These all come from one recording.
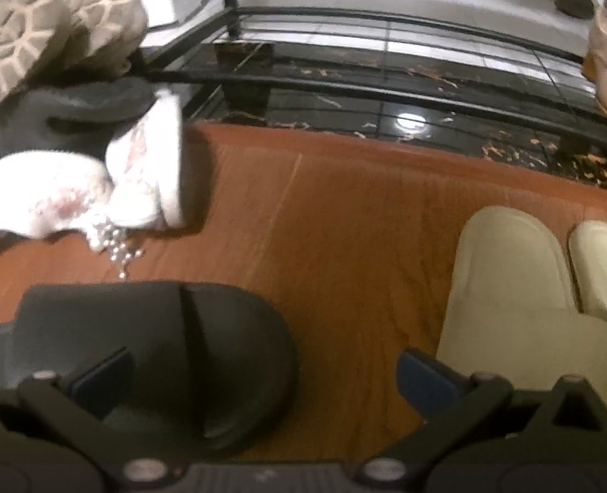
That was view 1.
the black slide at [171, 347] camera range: 7.2 inches
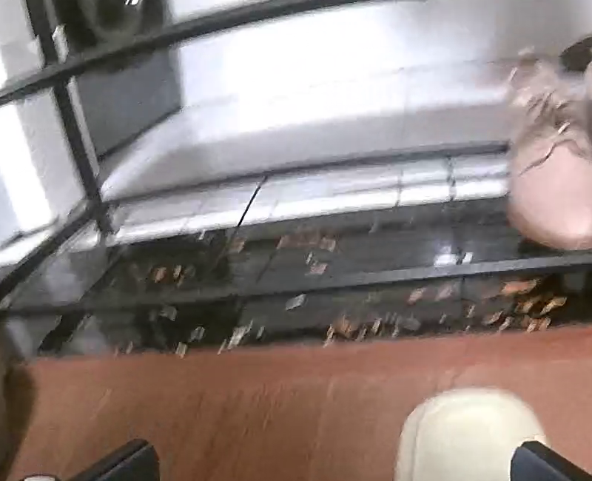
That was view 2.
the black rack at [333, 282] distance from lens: 16.2 inches
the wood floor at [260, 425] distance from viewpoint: 13.9 inches
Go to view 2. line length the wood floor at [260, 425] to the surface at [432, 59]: 58.8 inches
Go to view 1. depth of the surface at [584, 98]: 19.6 inches
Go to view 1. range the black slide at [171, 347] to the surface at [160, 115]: 6.8 inches
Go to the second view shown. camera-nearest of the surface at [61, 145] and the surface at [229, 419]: The surface at [229, 419]
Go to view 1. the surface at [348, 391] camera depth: 8.5 inches
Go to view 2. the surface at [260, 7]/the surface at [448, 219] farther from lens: The surface at [448, 219]
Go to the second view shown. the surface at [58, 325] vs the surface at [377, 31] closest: The surface at [58, 325]
